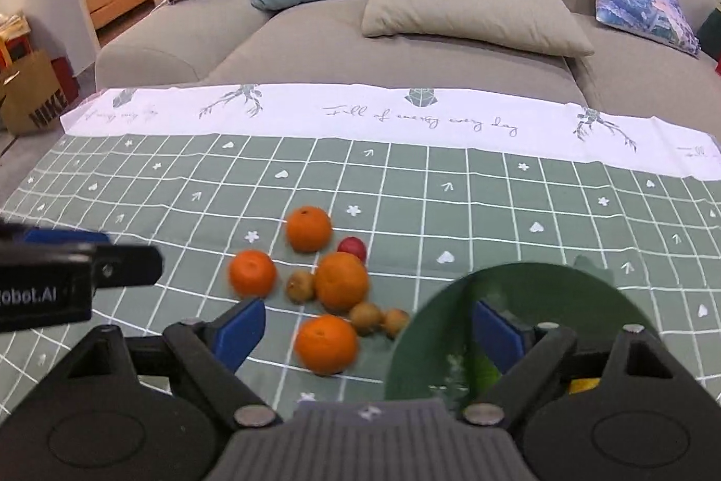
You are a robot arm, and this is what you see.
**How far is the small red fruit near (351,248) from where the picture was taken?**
34.0 centimeters

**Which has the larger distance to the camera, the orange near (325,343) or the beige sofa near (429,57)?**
The beige sofa

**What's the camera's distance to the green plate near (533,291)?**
24.9 centimeters

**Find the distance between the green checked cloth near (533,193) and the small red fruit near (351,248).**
22.1 centimeters

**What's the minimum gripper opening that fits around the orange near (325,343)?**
4.9 centimeters

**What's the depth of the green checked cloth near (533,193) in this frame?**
41.6 centimeters

